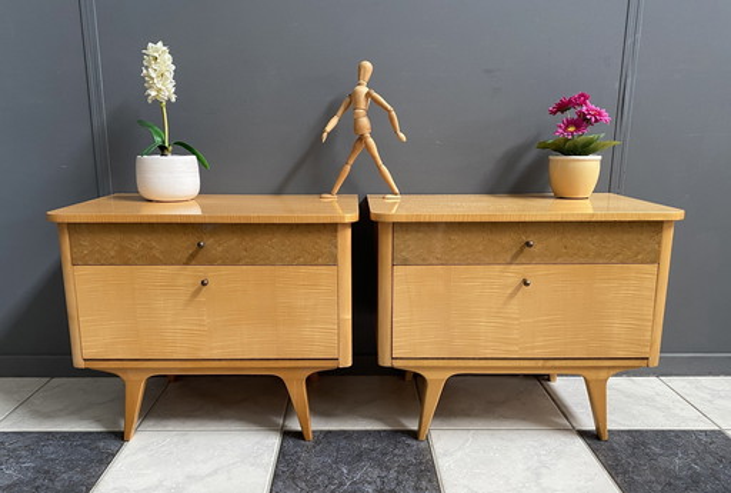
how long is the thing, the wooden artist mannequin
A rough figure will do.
roughly 1 foot

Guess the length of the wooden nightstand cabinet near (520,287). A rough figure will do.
roughly 2 feet

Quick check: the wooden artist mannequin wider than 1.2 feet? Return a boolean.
false

